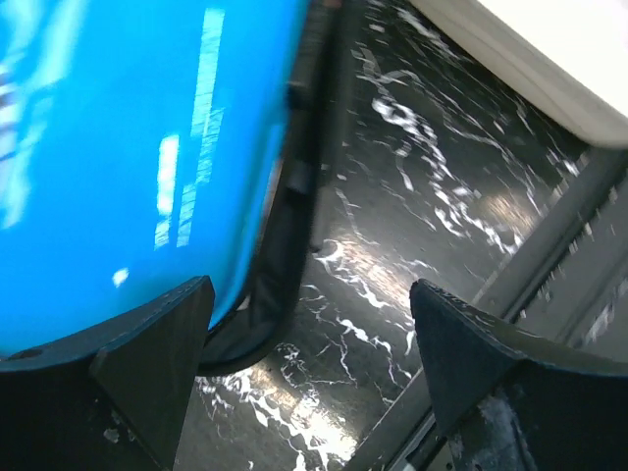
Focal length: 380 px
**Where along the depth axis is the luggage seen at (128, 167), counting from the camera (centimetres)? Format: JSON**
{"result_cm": 15.8}

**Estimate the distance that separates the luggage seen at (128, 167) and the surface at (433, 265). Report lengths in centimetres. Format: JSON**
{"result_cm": 29.2}

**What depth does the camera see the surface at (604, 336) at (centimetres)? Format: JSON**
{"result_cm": 36.6}

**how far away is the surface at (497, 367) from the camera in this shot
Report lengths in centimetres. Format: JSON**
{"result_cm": 8.0}

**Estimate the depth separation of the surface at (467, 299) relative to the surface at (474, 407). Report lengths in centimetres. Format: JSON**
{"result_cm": 27.7}

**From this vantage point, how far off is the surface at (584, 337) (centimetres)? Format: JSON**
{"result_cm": 36.5}

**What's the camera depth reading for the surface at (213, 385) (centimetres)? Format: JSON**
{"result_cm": 34.1}

